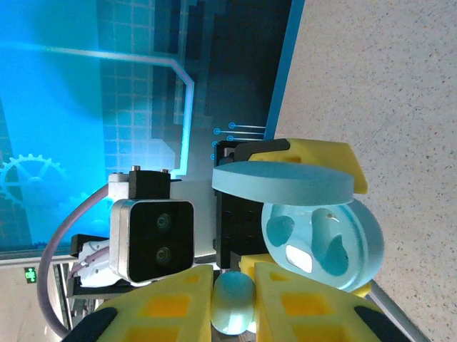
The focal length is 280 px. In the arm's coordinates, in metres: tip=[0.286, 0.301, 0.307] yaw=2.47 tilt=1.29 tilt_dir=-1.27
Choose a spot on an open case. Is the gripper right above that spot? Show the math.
Open case: pixel (321, 246)
Spot straight below the gripper: (329, 267)
Error right in the picture ≈ -0.005 m
Error up in the picture ≈ 0.008 m
Picture right, in the arm's axes = (cos(yaw), sin(yaw)) = (cos(2.47), sin(2.47)) = (-0.783, 0.622)
Picture up, in the arm's axes = (-sin(yaw), cos(yaw)) = (-0.622, -0.783)
Move = error right × picture right + error up × picture up = -0.005 × (-0.783, 0.622) + 0.008 × (-0.622, -0.783) = (-0.001, -0.009) m
Goal = tip + move = (0.286, 0.301) + (-0.001, -0.009) = (0.285, 0.292) m
Length of the move = √((-0.001)² + (-0.009)²) = 0.009 m
Lined up (within 0.02 m)? 0.009 < 0.02, so yes
